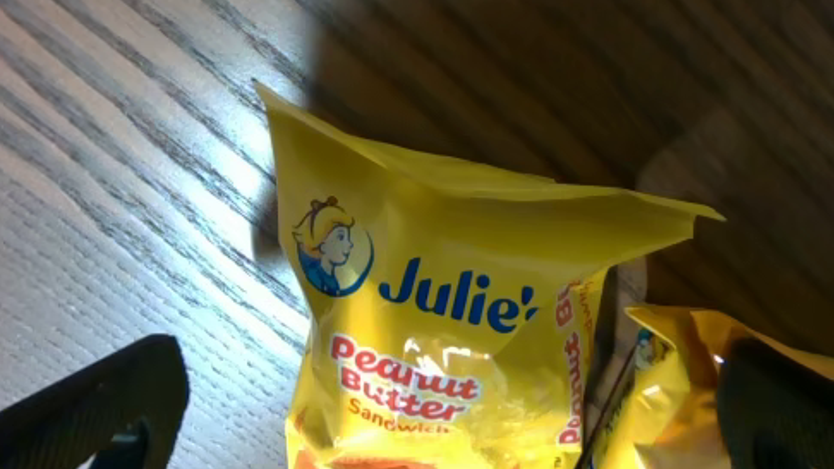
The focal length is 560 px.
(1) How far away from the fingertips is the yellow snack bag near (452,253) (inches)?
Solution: Looks like 1.2 in.
